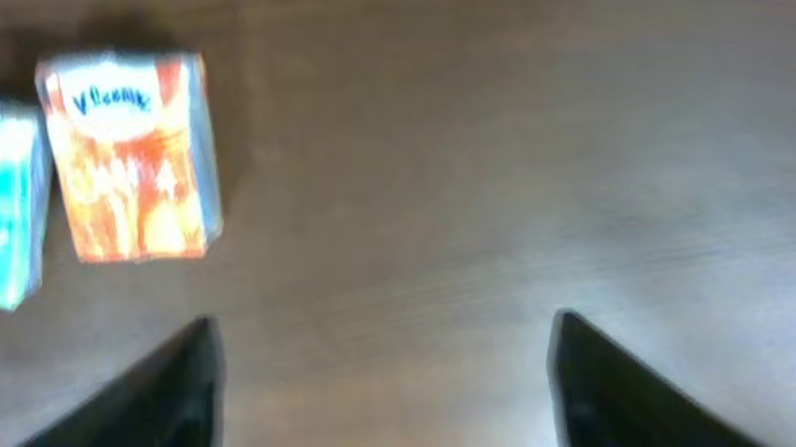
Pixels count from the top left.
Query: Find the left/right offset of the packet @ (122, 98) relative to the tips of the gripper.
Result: Left 92mm.
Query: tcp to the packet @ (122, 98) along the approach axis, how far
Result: Roughly 101mm.
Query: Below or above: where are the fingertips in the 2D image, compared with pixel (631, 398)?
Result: Above.
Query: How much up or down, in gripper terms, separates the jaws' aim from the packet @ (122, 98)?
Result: Up 10mm.
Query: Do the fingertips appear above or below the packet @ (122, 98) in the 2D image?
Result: Below.
